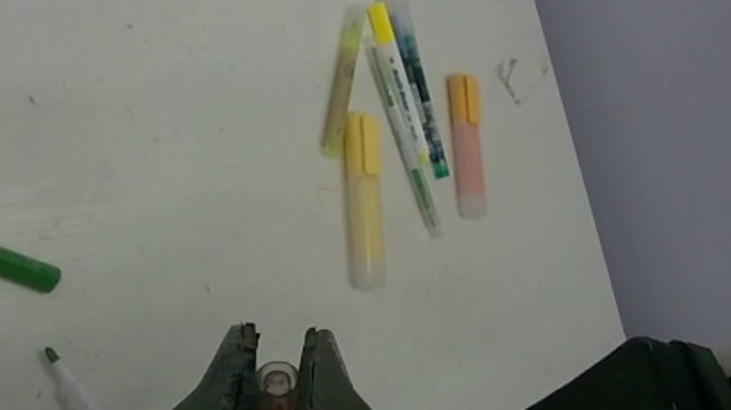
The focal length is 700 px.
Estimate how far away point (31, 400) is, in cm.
30.6
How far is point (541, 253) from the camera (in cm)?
61.4
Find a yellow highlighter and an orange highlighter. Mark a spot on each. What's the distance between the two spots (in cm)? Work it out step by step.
Yellow highlighter: pixel (362, 133), depth ≈ 46.5 cm
Orange highlighter: pixel (461, 85), depth ≈ 56.1 cm
Gap in the image plane ≈ 9.7 cm
Depth gap = 56.1 − 46.5 = 9.6 cm
Distance = √(gap in the image plane² + depth gap²) = √(9.7² + 9.6²) = 13.6 cm
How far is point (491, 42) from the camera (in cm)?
62.7
